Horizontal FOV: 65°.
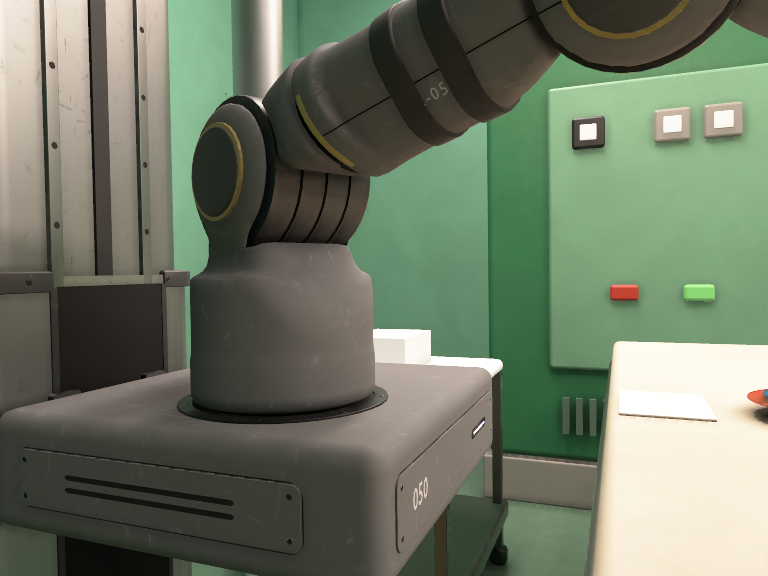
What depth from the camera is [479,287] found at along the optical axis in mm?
4127

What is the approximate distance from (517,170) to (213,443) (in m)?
2.235

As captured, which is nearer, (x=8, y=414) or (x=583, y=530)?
(x=8, y=414)

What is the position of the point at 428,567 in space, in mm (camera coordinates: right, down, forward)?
(112, 701, 1505)

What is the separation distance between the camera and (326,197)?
40.0 centimetres

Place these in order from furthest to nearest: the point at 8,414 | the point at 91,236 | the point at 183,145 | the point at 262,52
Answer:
the point at 183,145 > the point at 262,52 > the point at 91,236 > the point at 8,414

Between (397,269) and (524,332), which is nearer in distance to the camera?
(524,332)

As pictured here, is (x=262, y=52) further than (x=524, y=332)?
No

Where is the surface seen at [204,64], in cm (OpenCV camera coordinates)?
(-106.3, -132.3, 355.0)

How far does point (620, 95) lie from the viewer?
223.8 centimetres

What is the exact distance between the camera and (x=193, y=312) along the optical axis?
402 millimetres

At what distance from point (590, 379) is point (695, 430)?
1.725 meters

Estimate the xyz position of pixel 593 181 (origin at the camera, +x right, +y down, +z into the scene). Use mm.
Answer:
(797, -405, 2283)

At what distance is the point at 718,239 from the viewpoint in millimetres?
2135

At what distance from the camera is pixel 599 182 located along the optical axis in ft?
7.463

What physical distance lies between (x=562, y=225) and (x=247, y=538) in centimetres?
217.5

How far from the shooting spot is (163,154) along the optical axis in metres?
0.567

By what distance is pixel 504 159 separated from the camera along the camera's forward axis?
7.965 ft

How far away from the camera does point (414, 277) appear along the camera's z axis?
4.297 m

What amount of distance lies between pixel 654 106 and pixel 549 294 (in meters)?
0.787

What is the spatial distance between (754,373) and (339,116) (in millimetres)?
988

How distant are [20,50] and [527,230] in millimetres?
2142

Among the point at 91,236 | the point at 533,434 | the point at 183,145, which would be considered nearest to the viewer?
the point at 91,236
